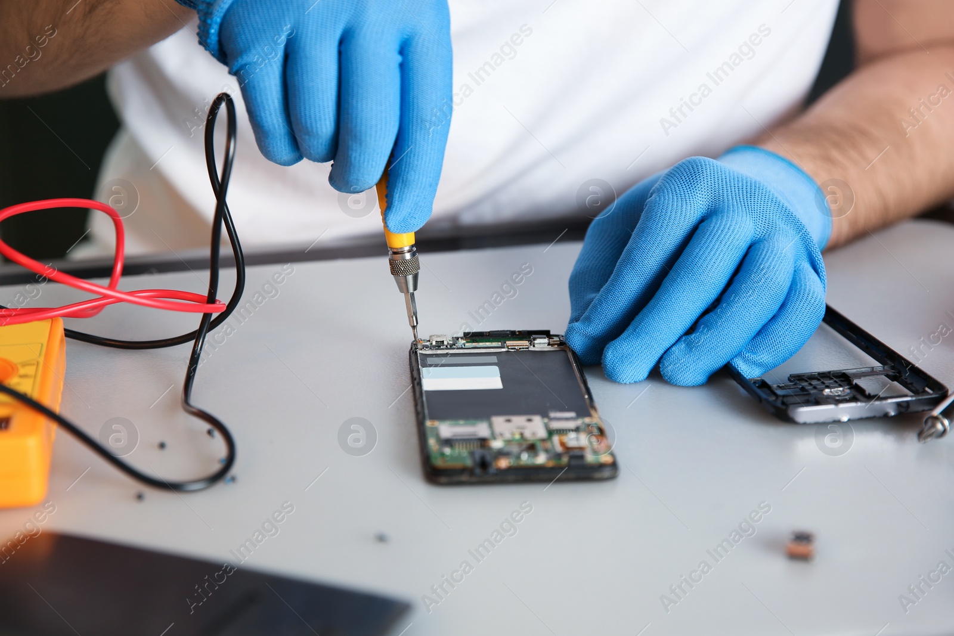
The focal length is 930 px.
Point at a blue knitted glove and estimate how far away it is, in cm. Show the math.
Pixel: (702, 270)
Opposite edges: (570, 344), (824, 203)
Size in pixels = sqrt((824 - 570)**2 + (344 - 203)**2) = 291 px
Physical size ~ 11.9 cm
Distance = focal length * physical size / size in pixels = 930 * 11.9 / 291 = 38.0 cm
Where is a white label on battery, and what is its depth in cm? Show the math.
Pixel: (461, 378)
Opposite edges: (422, 378), (499, 378)
Size in pixels = 499 - 422 = 77 px
Physical size ~ 3.0 cm
Distance = focal length * physical size / size in pixels = 930 * 3.0 / 77 = 36.2 cm
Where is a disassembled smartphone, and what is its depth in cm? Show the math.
Pixel: (849, 384)
Opposite edges: (748, 392), (942, 384)
Size in pixels = sqrt((942 - 748)**2 + (392 - 384)**2) = 194 px
Physical size ~ 7.4 cm
Distance = focal length * physical size / size in pixels = 930 * 7.4 / 194 = 35.5 cm
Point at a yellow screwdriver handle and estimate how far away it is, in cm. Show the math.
Pixel: (387, 233)
Opposite edges: (381, 176), (400, 246)
Size in pixels = sqrt((400 - 381)**2 + (246 - 176)**2) = 73 px
Physical size ~ 3.0 cm
Distance = focal length * physical size / size in pixels = 930 * 3.0 / 73 = 38.2 cm
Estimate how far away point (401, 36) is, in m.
0.370
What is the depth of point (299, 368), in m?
0.375
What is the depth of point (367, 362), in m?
0.382
